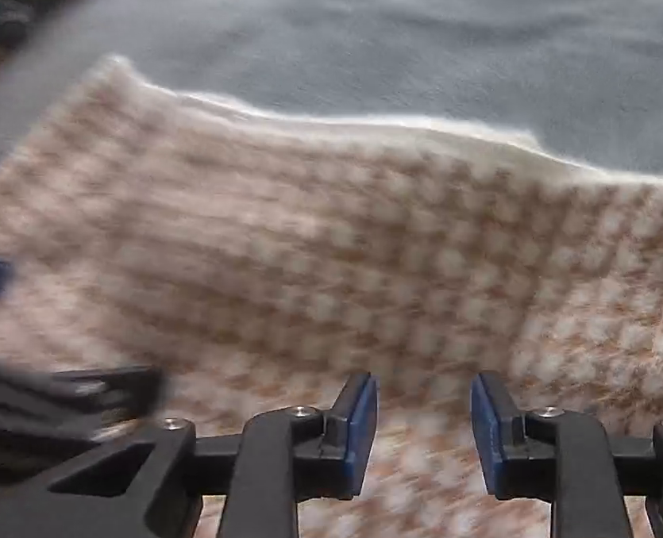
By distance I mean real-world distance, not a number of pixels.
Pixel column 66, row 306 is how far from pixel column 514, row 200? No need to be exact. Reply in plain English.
The distance separating pixel column 514, row 200 and pixel column 66, row 306 is roughly 18 centimeters.
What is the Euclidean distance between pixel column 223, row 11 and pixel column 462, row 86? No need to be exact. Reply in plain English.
A straight line from pixel column 223, row 11 to pixel column 462, row 86 would be 21 centimeters long.
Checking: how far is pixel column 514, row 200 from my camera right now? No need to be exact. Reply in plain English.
Looking through the camera, pixel column 514, row 200 is about 19 centimeters away.
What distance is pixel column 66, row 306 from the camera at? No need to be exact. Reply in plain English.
The distance from the camera to pixel column 66, row 306 is 23 centimeters.
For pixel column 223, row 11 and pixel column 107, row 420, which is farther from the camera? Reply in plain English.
Between pixel column 223, row 11 and pixel column 107, row 420, the object deeper in the scene is pixel column 223, row 11.
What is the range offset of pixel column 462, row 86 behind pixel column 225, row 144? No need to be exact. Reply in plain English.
The front-to-back separation from pixel column 225, row 144 back to pixel column 462, row 86 is 7 centimeters.
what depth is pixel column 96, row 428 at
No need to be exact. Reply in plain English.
The z-distance from the camera to pixel column 96, row 428 is 14 centimeters.
